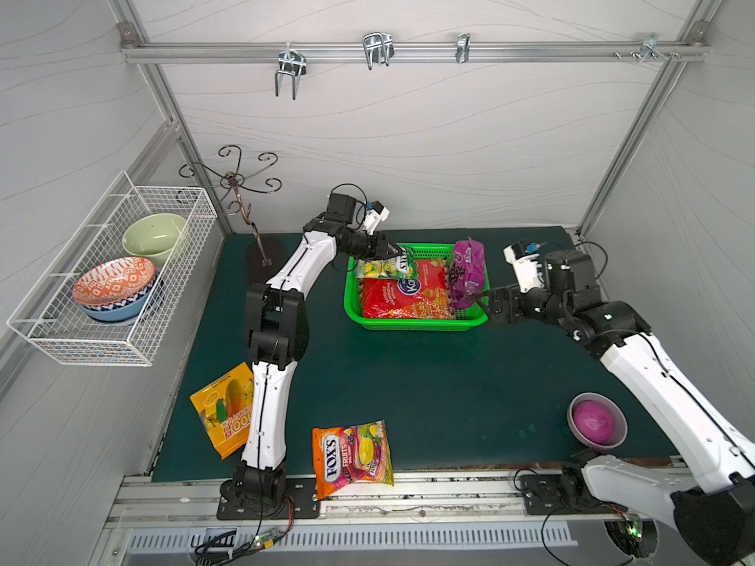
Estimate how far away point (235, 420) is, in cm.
79.3
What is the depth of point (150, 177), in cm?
83.6
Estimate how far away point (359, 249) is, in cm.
88.0
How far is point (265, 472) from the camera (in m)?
0.645
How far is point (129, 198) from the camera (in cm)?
75.6
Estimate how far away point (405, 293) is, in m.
0.971
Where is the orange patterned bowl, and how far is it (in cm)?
(107, 281), 64.2 cm
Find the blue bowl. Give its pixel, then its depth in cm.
(127, 307), 58.2 cm
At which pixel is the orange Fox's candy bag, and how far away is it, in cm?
(344, 456), 78.1 cm
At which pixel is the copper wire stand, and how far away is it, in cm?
(230, 181), 90.4 cm
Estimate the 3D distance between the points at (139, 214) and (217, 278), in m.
0.359
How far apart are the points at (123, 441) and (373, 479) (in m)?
0.525
